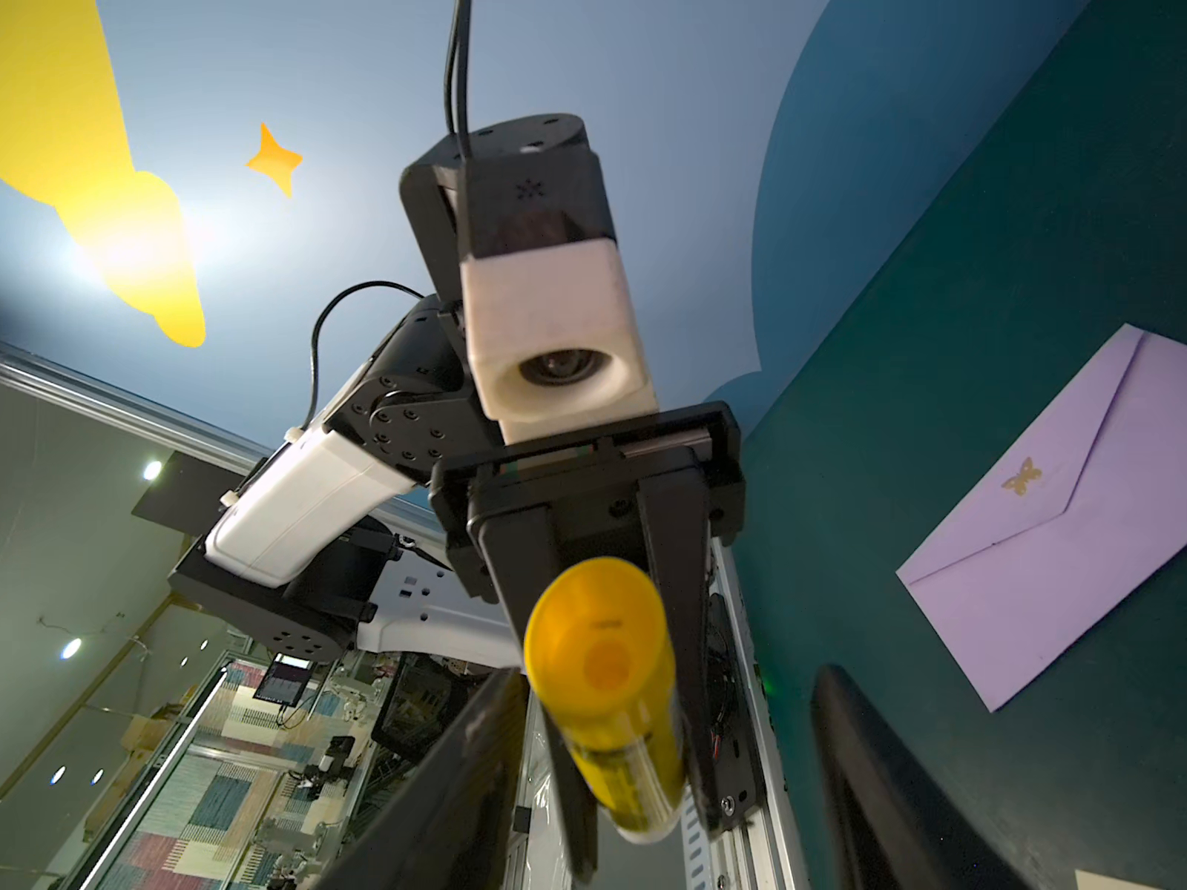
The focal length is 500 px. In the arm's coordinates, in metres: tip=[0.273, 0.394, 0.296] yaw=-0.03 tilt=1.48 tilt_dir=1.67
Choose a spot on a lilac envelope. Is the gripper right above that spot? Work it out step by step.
Lilac envelope: pixel (1169, 428)
Where the gripper would land: (680, 703)
Error right in the picture ≈ 0.104 m
Error up in the picture ≈ 0.181 m
Picture right, in the arm's axes = (cos(yaw), sin(yaw)) = (cos(-0.03), sin(-0.03)) = (1.000, -0.030)
Picture up, in the arm's axes = (-sin(yaw), cos(yaw)) = (0.030, 1.000)
Move = error right × picture right + error up × picture up = 0.104 × (1.000, -0.030) + 0.181 × (0.030, 1.000) = (0.109, 0.178) m
New position = tip + move = (0.273, 0.394) + (0.109, 0.178) = (0.382, 0.572) m
Distance to move = √(0.109² + 0.178²) = 0.209 m
Lined up (within 0.02 m)? 0.209 ≥ 0.02, so no
